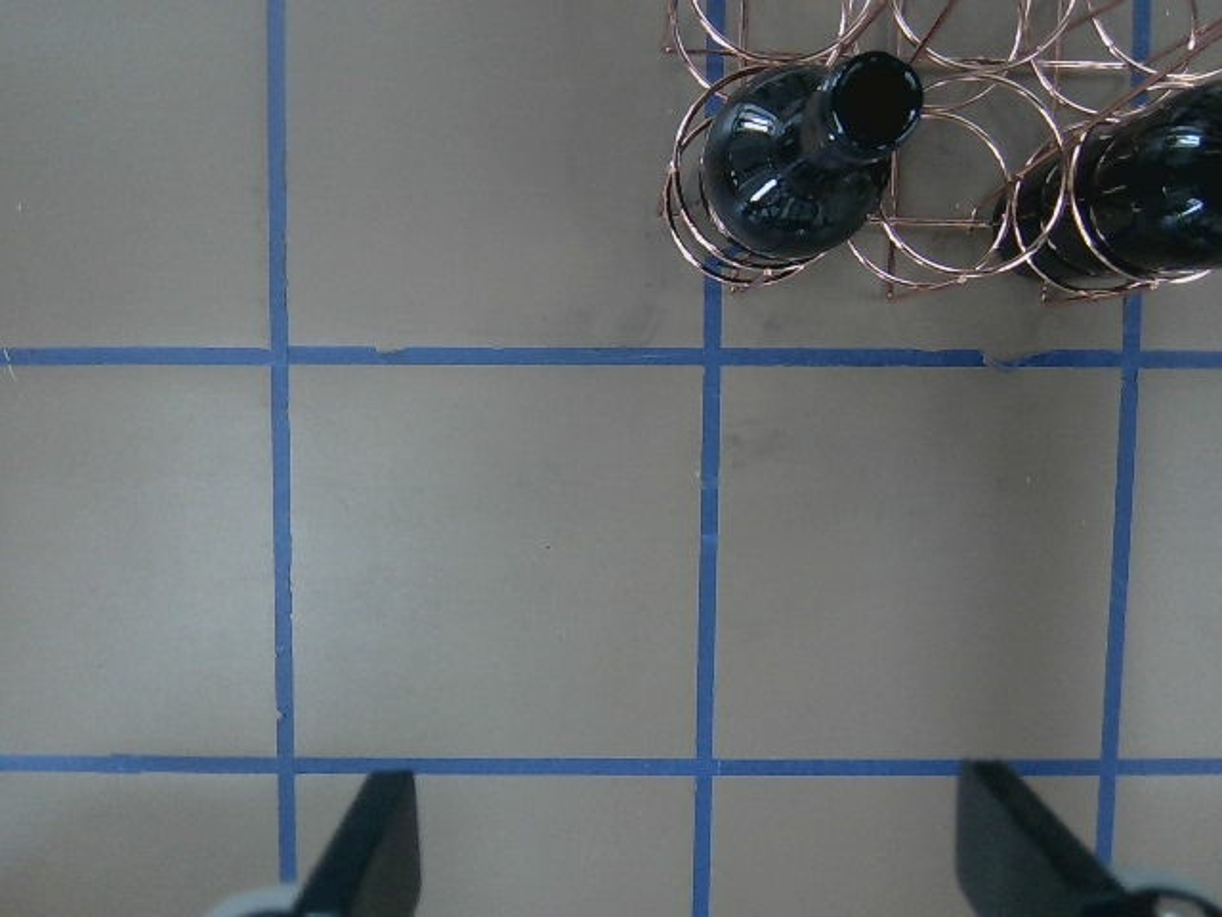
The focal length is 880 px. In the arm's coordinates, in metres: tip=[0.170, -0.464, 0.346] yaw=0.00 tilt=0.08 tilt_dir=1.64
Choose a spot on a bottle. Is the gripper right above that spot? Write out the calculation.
Bottle: pixel (795, 163)
Going straight down, the gripper lands at: (642, 549)
Error right in the image ≈ 0.051 m
Error up in the image ≈ 0.157 m
Image right, in the arm's axes = (cos(yaw), sin(yaw)) = (cos(0.00), sin(0.00)) = (1.000, 0.000)
Image up, in the arm's axes = (-sin(yaw), cos(yaw)) = (0.000, 1.000)
Move = error right * image right + error up * image up = 0.051 * (1.000, 0.000) + 0.157 * (0.000, 1.000) = (0.051, 0.157) m
Goal = tip + move = (0.170, -0.464) + (0.051, 0.157) = (0.221, -0.307) m
Length of the move = sqrt(0.051^2 + 0.157^2) = 0.165 m
Lined up (within 0.02 m)? 0.165 >= 0.02, so no
